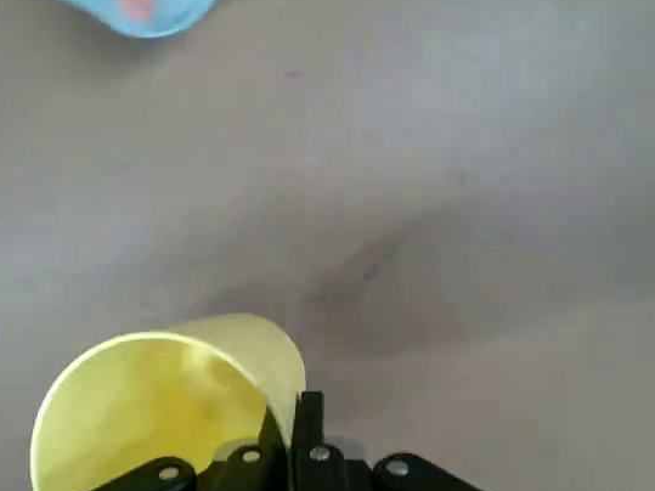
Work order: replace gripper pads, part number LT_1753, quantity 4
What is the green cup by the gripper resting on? The cup is yellow, on a greyish surface.
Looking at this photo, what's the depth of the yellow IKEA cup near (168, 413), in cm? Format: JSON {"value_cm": 18.6}
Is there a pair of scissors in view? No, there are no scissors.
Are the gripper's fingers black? Yes, the gripper's fingers are black.
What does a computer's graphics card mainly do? It mainly processes and produces the images shown on the screen.
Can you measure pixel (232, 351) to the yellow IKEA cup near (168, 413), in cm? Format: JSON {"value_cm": 7.1}
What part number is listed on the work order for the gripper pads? The part number listed is LT_1753.
